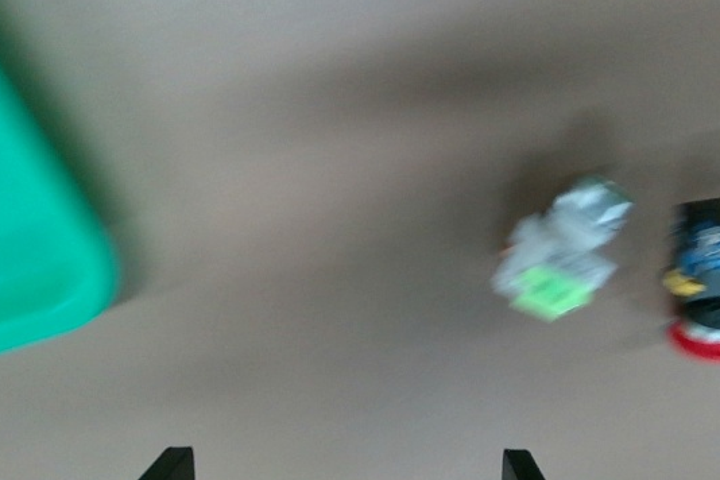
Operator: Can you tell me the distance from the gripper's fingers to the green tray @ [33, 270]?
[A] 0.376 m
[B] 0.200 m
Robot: [B]
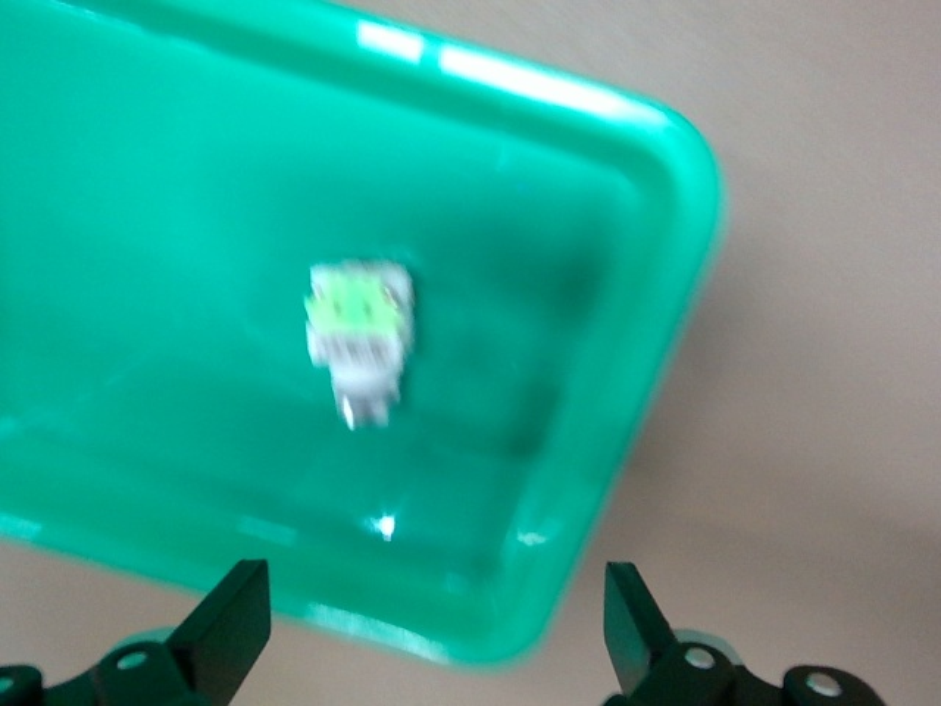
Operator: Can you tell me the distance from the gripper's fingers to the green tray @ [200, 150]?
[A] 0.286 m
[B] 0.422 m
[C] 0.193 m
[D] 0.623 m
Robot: [C]
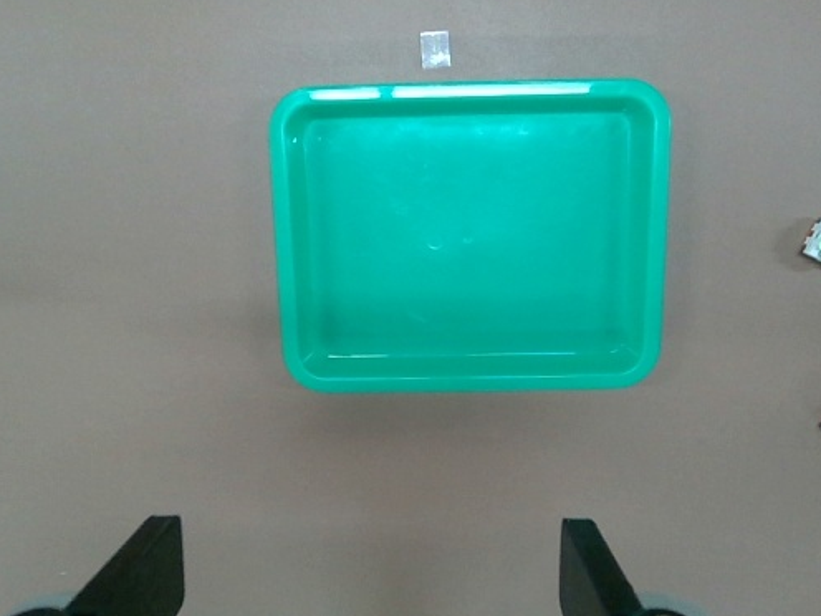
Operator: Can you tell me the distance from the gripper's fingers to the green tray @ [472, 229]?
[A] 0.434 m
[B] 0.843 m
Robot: [A]
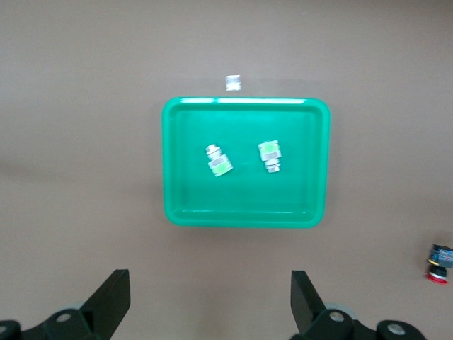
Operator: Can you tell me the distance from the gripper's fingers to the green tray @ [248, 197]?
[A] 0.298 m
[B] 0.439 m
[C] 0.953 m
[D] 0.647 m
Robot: [B]
